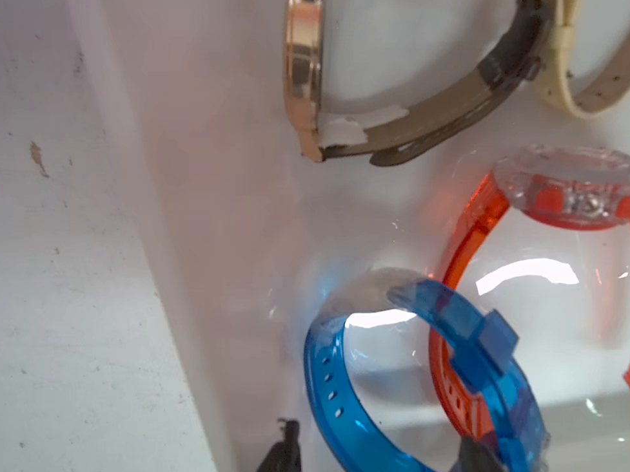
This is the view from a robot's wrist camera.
Question: After a vertical flip of this frame, where would the blue watch located at (484, 368) appear: right or left?
Answer: right

Question: Would the blue watch located at (484, 368) be cut away before the middle if you cropped the photo bit by bit from its left side?
Answer: no

